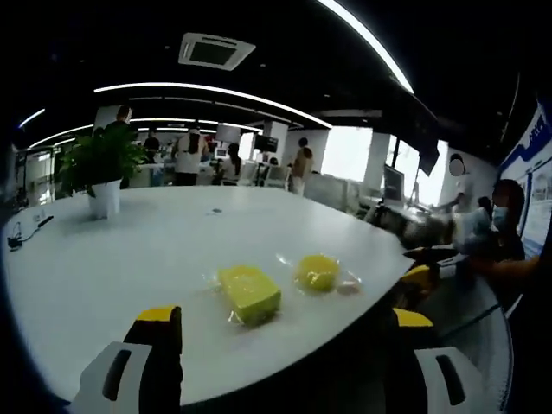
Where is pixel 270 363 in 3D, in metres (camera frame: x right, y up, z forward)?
(-0.010, -0.183, 0.158)

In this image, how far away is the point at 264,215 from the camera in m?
0.720

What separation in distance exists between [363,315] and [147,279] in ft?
1.301

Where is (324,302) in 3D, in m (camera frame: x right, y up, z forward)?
(0.084, -0.166, 0.283)

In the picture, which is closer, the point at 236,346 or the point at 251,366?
the point at 251,366

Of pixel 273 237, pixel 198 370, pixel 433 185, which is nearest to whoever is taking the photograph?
pixel 198 370

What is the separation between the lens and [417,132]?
792mm

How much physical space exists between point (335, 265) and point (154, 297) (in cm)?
34.5

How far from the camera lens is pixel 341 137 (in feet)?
16.706

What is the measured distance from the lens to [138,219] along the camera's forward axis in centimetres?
48.8

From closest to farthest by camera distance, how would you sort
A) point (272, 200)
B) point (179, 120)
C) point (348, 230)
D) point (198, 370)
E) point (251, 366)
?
point (198, 370)
point (251, 366)
point (348, 230)
point (272, 200)
point (179, 120)

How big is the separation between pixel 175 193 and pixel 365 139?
5066 millimetres

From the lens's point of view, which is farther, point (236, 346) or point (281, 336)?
point (281, 336)

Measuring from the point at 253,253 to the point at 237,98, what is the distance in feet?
16.840

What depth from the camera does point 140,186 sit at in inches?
96.64

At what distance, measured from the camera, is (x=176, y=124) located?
5.320m

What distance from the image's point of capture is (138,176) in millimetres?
2397

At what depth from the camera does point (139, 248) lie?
0.339 meters

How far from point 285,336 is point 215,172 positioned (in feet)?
11.237

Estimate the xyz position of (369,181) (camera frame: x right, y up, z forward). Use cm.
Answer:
(250.0, 72.1, 444.3)

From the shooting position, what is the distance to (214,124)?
583.7 cm

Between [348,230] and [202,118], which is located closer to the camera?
[348,230]
